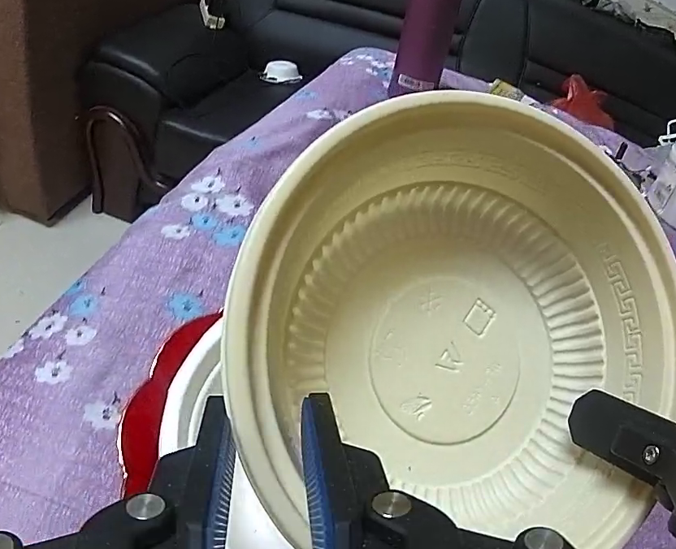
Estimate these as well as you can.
**Question:** From the camera's point of view, which is nearer: the surface at <215, 77> or the surface at <425, 493>?
**Answer:** The surface at <425, 493>.

**Question:** how far away is the surface at <15, 74> from the camera in this shot
**Answer:** Around 101.6 cm.

**Question:** From the camera's point of view, how much farther is the surface at <217, 256> than the surface at <521, 331>?
**Answer:** Around 16.7 cm.

**Question:** Please report the distance between the lens and the surface at <160, 248>.
**Answer:** Around 33.0 cm.

**Question:** If you stretched a string from the surface at <15, 74> straight to the surface at <217, 256>, how long would it be?
**Answer:** Around 112.0 cm.

**Question:** Is the surface at <90, 456> less than 40 cm out from the lens?
**Answer:** Yes.

**Question:** If I drew a straight line from the surface at <425, 493> to the surface at <521, 331>, how long would it be?
**Answer:** Around 6.4 cm.

